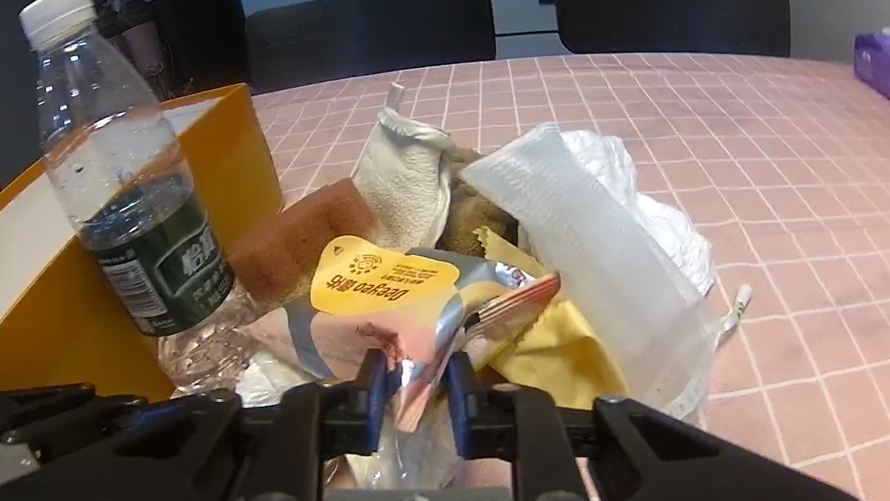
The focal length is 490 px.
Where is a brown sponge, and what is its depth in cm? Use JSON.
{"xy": [302, 231], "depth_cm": 22.7}
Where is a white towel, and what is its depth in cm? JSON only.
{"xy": [407, 179], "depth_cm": 24.9}
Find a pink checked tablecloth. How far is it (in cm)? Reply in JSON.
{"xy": [753, 212], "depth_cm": 26.8}
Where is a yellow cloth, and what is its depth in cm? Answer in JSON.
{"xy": [551, 349], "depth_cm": 18.0}
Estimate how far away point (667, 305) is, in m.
0.20
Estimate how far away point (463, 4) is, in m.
0.61
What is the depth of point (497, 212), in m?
0.24
